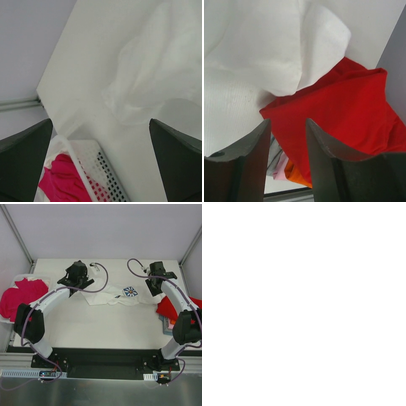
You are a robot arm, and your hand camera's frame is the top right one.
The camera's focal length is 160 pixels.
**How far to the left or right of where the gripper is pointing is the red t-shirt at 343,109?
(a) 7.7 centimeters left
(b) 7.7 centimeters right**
b

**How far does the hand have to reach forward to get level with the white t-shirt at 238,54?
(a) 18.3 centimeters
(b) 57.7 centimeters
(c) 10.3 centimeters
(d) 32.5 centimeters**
c

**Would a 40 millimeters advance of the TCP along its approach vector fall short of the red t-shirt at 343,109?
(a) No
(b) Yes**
b

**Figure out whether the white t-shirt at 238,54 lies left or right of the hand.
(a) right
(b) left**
b

